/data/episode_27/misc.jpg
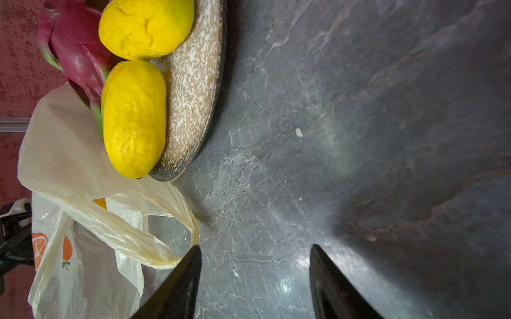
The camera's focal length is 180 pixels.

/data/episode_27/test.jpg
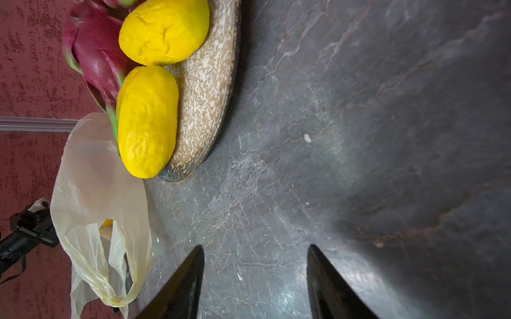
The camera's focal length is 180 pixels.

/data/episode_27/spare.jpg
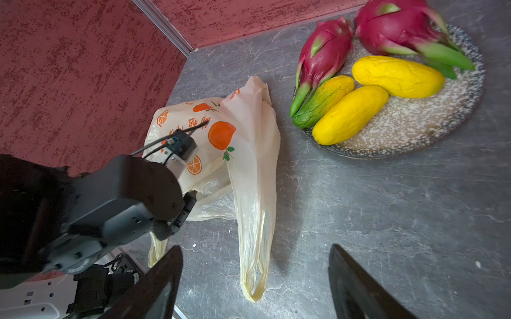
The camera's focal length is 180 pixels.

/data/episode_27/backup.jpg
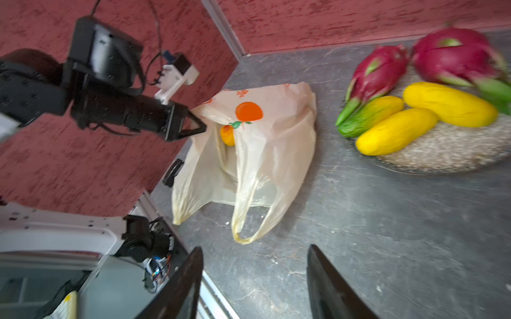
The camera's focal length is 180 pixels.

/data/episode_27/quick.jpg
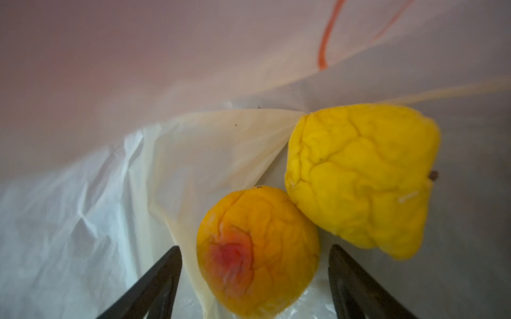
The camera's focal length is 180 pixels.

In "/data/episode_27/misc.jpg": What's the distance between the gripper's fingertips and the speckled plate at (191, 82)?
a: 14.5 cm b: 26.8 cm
a
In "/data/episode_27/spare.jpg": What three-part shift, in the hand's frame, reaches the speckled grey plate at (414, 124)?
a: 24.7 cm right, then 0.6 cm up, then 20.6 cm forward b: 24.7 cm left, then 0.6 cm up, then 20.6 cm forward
a
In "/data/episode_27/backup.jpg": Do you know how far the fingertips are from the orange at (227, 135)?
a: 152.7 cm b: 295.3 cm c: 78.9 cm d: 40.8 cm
d
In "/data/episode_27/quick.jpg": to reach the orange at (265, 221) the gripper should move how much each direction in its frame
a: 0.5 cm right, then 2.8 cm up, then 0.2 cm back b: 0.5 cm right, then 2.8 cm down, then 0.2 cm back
a
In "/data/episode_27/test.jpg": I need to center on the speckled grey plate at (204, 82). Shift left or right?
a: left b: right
a
